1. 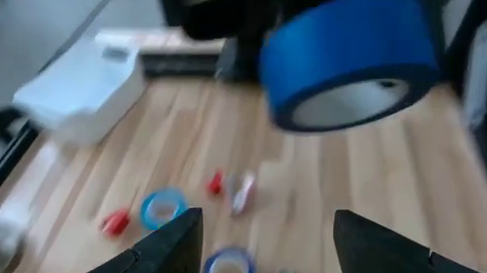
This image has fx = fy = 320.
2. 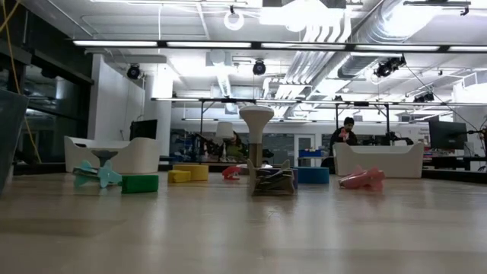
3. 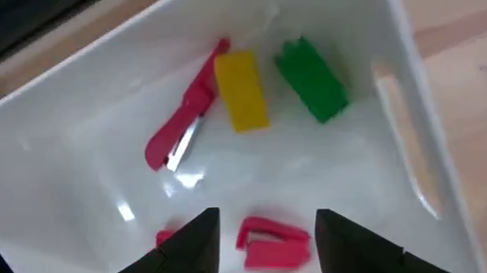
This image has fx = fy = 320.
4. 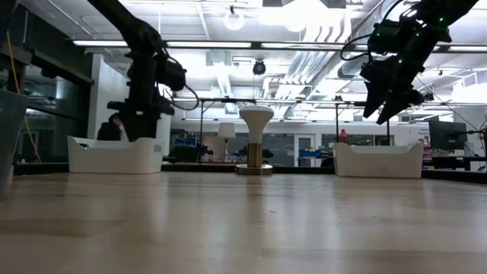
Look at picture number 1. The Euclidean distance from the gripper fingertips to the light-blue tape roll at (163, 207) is 36.0 cm.
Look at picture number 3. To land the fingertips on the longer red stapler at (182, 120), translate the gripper 3.9 cm left, 2.4 cm up and 7.0 cm forward.
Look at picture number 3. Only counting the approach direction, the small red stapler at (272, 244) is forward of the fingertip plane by 6.0 cm.
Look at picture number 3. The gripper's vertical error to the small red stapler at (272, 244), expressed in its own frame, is 4.3 cm down.
